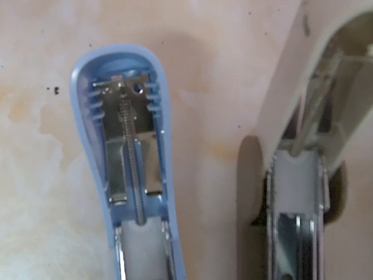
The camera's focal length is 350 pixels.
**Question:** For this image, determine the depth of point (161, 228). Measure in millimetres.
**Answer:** 112 millimetres

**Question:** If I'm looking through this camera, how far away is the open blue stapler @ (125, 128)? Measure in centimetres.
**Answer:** 10.3 centimetres

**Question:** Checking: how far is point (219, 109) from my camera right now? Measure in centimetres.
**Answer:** 13.4 centimetres

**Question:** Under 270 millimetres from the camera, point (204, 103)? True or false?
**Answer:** true

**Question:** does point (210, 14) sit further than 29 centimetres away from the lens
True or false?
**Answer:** false

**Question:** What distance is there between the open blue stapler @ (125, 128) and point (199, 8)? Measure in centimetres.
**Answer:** 6.2 centimetres

